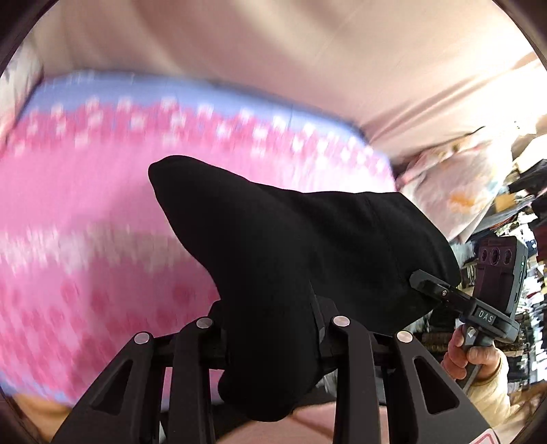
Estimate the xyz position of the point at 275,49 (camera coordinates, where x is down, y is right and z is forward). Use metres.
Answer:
(-0.330, 0.000, 0.284)

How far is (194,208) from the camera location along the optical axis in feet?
0.35

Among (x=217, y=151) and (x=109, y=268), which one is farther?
(x=217, y=151)

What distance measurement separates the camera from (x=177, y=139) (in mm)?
363

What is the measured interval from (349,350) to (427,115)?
0.76 metres

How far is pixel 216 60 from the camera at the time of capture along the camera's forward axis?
1.053ft

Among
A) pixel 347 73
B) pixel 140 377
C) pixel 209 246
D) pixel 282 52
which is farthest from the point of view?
pixel 347 73

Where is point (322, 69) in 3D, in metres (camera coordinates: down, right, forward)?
(-0.329, 0.097, 0.335)

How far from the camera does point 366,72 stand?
13.16 inches

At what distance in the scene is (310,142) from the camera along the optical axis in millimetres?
543

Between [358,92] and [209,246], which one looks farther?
[358,92]

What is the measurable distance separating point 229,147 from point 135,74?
12.82 inches

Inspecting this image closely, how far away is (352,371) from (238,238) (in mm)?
75

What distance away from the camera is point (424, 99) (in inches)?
16.15

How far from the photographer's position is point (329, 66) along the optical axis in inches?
12.78

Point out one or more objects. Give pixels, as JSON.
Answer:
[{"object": "black pants", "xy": [291, 246]}]

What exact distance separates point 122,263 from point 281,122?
1.606 ft

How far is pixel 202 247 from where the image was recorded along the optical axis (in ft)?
0.34
